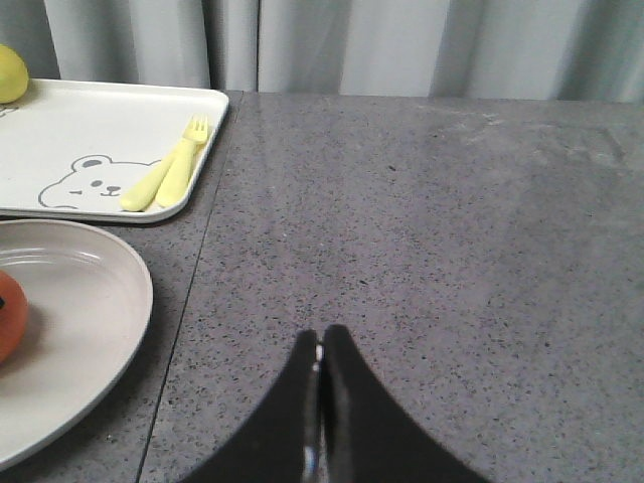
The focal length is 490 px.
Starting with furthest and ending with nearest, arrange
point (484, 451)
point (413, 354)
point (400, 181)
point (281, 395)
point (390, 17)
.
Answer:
point (390, 17) → point (400, 181) → point (413, 354) → point (484, 451) → point (281, 395)

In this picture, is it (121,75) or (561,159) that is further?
(121,75)

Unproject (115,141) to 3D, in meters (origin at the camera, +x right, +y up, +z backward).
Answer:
(-0.211, 0.091, -0.516)

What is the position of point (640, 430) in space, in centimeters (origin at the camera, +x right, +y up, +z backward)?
(18.0, -11.2, -27.9)

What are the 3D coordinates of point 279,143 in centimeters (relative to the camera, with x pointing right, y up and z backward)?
(-4.3, 9.4, -54.2)

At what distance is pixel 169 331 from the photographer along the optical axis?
0.320 metres

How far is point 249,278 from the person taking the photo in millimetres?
364

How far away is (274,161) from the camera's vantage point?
0.508m

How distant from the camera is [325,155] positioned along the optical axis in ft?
1.719

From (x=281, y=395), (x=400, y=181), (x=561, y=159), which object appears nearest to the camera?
(x=281, y=395)

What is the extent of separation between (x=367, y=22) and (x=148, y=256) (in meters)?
0.423

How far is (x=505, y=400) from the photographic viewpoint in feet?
0.954

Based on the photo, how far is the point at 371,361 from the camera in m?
0.309

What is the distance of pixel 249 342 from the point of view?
31.5cm

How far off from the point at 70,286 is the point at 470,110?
1.673 feet

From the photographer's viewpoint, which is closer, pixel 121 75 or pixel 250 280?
pixel 250 280

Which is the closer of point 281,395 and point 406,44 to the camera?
point 281,395

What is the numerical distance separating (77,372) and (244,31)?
464mm

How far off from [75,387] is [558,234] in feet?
1.254

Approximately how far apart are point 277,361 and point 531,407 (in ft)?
0.495

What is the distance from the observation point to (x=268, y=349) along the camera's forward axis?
0.312 m

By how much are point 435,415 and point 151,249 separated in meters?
0.240

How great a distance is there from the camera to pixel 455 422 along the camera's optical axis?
27.8 cm
